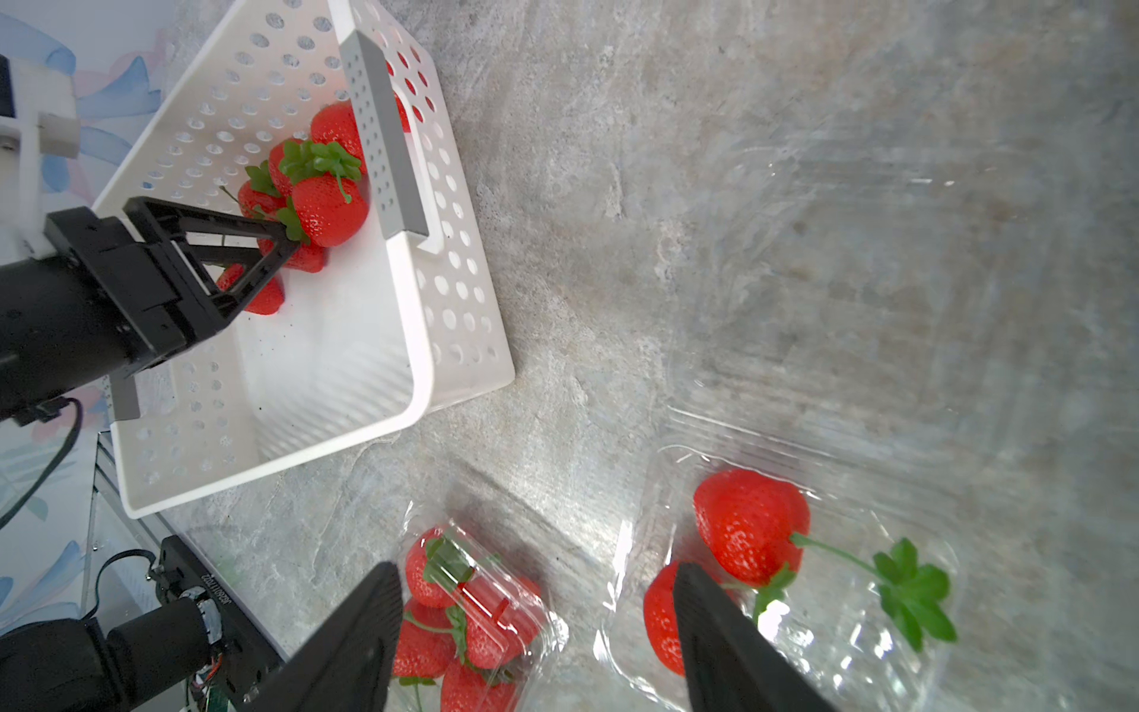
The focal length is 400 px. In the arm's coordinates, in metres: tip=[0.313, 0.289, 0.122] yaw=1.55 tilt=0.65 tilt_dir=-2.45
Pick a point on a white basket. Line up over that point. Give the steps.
White basket: pixel (381, 345)
Where the gripper would land: (648, 472)
Error right in the picture: about -0.178 m
Error up in the picture: about 0.060 m
Picture right, in the arm's axes = (cos(yaw), sin(yaw)) = (cos(1.55), sin(1.55)) = (0.021, 1.000)
Picture up, in the arm's axes = (-sin(yaw), cos(yaw)) = (-1.000, 0.021)
Move = error right * picture right + error up * picture up = -0.178 * (0.021, 1.000) + 0.060 * (-1.000, 0.021) = (-0.064, -0.177) m
Target = tip + move = (0.313, 0.289) + (-0.064, -0.177) = (0.249, 0.112) m
Length of the move = sqrt((-0.064)^2 + (-0.177)^2) = 0.188 m
Lined up to begin with (within 0.02 m)? 0.188 >= 0.02, so no
